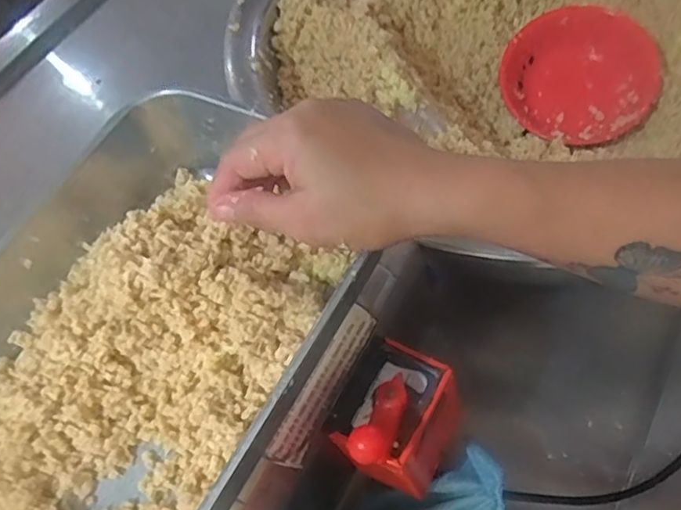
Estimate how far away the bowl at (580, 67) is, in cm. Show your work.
Edges: (498, 76), (664, 76)
Real span ≈ 19.0 cm
Apparent span = 664 − 498 = 166 px
Focal length ≈ 610 px
Distance from the camera = focal length × real span ÷ apparent span = 610 × 19.0 ÷ 166 = 69.8 cm
